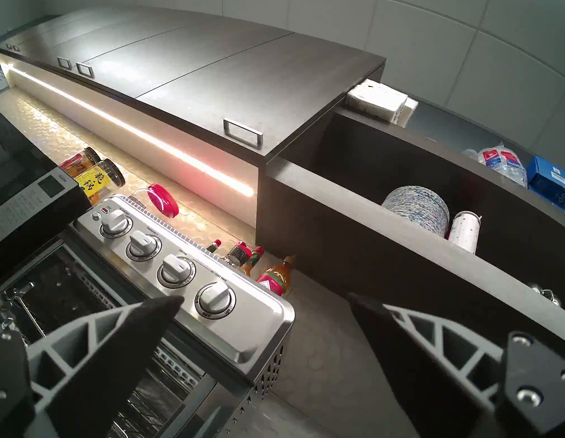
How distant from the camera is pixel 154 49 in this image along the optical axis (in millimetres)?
993

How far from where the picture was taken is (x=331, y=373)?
0.625 metres

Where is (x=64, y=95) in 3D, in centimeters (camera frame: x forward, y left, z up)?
(108.1, 100.6, 58.3)

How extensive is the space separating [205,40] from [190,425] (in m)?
1.306

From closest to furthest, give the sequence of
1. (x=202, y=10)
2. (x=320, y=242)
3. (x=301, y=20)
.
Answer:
(x=320, y=242) → (x=301, y=20) → (x=202, y=10)

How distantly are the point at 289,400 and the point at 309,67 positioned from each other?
3.343 feet

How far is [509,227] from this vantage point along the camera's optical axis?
73.9cm

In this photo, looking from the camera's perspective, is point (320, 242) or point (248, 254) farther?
point (320, 242)

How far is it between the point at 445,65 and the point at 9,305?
2.107m

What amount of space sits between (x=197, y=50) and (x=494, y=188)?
3.638 feet

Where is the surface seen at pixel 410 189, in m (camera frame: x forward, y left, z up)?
(0.721, -0.339, 0.081)

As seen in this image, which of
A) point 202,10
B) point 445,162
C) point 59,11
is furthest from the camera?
point 59,11

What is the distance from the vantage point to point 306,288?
2.519 ft

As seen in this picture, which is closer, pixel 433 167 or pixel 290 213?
pixel 290 213

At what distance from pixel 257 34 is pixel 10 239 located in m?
1.252

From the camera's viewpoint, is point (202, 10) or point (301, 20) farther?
point (202, 10)

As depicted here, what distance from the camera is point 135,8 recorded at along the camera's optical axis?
5.047 feet

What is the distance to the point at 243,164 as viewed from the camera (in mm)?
664

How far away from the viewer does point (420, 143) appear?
30.77 inches

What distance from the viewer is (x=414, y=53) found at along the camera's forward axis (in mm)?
1561

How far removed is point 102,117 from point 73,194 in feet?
2.544

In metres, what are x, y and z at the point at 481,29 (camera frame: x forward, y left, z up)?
(1.263, -1.094, 1.032)

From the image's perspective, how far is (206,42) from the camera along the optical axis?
3.479 ft
